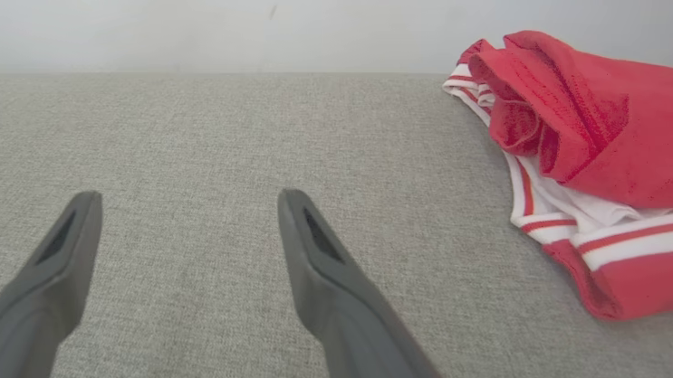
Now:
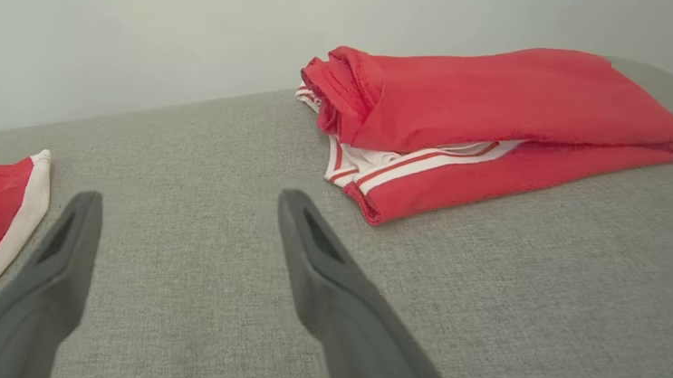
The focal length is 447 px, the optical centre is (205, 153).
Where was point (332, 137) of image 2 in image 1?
[514, 160]
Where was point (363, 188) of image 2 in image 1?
[590, 259]
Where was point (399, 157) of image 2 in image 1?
[642, 218]
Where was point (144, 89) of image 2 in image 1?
[230, 46]
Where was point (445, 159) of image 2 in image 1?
out of view
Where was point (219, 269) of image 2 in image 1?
hidden
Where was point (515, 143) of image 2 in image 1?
out of view
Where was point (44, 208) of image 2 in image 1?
[112, 191]
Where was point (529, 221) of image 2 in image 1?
out of view
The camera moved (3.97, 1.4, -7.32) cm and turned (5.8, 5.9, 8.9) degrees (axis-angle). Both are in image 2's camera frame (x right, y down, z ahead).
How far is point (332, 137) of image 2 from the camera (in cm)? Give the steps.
Match in image 1: (514, 160)
Lens distortion: small
Corrected for the turn = (514, 160) rotated by (-5.8, -5.9, -8.9) degrees = (452, 162)
Disparity in x = 452 - 332 = 120 px
Pixels from centre = 452 - 205 = 247 px
Depth = (focal length * move right - pixels from centre * move ahead) / disparity = (447 * 3.97 - 247 * (-7.32)) / 120 = (1774.59 - (-1808.04)) / 120 = 3582.63 / 120 = 29.9 cm
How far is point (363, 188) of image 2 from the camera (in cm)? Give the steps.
Match in image 1: (590, 259)
Lens distortion: too large to triangulate
Depth by eye ≈ 23.1 cm
